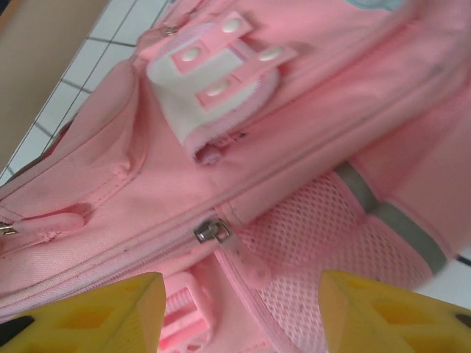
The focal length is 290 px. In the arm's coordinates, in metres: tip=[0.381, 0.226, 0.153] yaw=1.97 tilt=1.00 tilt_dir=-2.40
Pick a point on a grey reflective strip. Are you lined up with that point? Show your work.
Grey reflective strip: at (405, 223)
Spot straight below the gripper: (298, 297)
Offset right in the picture ≈ 0.053 m
Offset up in the picture ≈ 0.030 m
Picture right, in the arm's axes = (cos(yaw), sin(yaw)) = (cos(1.97), sin(1.97)) = (-0.389, 0.921)
Picture up, in the arm's axes = (-sin(yaw), cos(yaw)) = (-0.921, -0.389)
Move = offset right × picture right + offset up × picture up = 0.053 × (-0.389, 0.921) + 0.030 × (-0.921, -0.389) = (-0.048, 0.037) m
Target = tip + move = (0.381, 0.226) + (-0.048, 0.037) = (0.333, 0.263) m
Length of the move = √((-0.048)² + 0.037²) = 0.061 m
Lined up (within 0.02 m)? 0.061 ≥ 0.02, so no
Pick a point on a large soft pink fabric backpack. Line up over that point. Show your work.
Large soft pink fabric backpack: at (274, 143)
Spot straight below the gripper: (298, 297)
Offset right in the picture ≈ 0.003 m
Offset up in the picture ≈ 0.071 m
Picture right, in the arm's axes = (cos(yaw), sin(yaw)) = (cos(1.97), sin(1.97)) = (-0.389, 0.921)
Picture up, in the arm's axes = (-sin(yaw), cos(yaw)) = (-0.921, -0.389)
Move = offset right × picture right + offset up × picture up = 0.003 × (-0.389, 0.921) + 0.071 × (-0.921, -0.389) = (-0.067, -0.025) m
Target = tip + move = (0.381, 0.226) + (-0.067, -0.025) = (0.314, 0.201) m
Length of the move = √((-0.067)² + (-0.025)²) = 0.072 m
Lined up already (within 0.02 m)? 0.072 ≥ 0.02, so no
